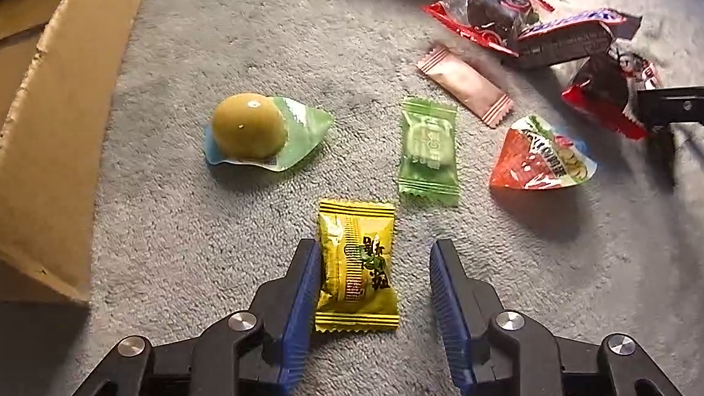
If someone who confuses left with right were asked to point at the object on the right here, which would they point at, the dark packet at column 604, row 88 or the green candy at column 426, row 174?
The green candy.

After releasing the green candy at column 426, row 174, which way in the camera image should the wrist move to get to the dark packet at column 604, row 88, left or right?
Right.

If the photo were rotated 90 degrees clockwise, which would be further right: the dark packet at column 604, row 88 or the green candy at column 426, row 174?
The dark packet.

